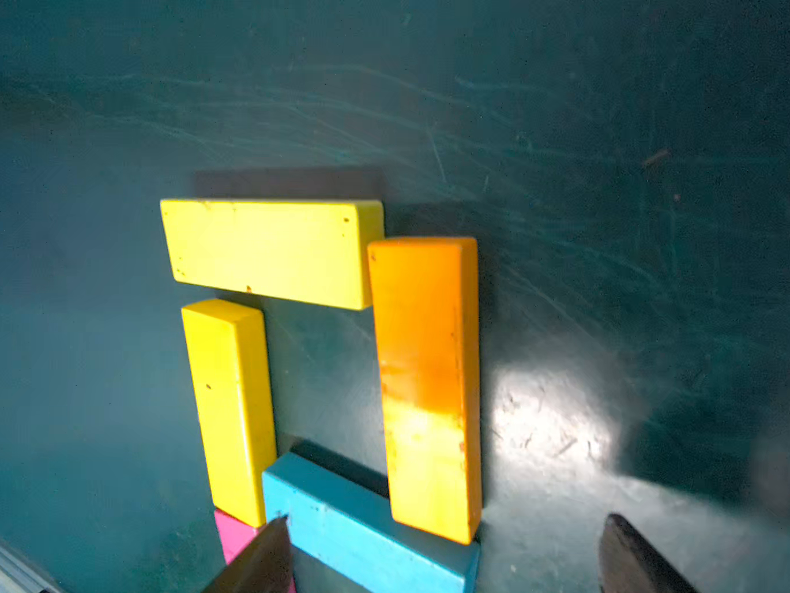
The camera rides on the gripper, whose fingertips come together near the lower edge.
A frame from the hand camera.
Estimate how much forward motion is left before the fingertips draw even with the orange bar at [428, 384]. 1.3 inches
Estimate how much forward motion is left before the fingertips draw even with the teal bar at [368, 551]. 1.2 inches
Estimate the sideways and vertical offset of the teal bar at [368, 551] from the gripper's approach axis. left: 1.0 inches and down: 1.7 inches
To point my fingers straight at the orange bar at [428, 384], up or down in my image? up
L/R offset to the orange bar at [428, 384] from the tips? left: 0.1 inches
